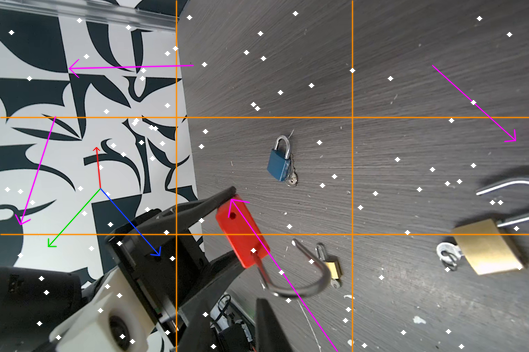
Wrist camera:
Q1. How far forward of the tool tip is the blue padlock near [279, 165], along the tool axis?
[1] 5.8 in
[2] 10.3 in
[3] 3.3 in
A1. 2

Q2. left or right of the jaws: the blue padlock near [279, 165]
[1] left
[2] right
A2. 2

